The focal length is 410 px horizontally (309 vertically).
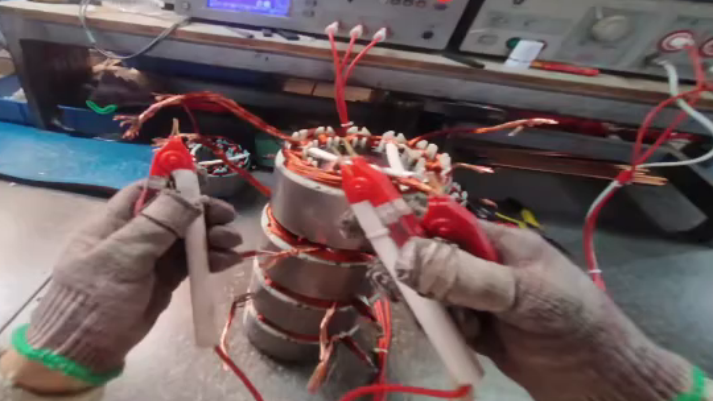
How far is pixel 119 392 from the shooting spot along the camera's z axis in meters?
0.349

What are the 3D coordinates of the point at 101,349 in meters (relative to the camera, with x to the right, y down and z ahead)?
(-0.118, 0.093, 0.174)

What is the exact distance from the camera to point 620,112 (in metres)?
0.635

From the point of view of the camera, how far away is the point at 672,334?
0.619 metres

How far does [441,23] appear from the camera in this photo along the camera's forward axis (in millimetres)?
564

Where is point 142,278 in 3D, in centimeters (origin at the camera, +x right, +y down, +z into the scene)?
(-10.4, 5.1, 18.4)

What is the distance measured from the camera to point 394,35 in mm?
576

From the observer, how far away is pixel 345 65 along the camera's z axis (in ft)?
1.695

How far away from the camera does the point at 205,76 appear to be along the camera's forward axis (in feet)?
3.006

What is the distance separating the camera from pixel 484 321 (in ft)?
0.662

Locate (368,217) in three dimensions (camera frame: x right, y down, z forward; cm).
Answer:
(0.4, 1.1, 20.7)

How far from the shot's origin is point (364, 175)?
0.668 ft
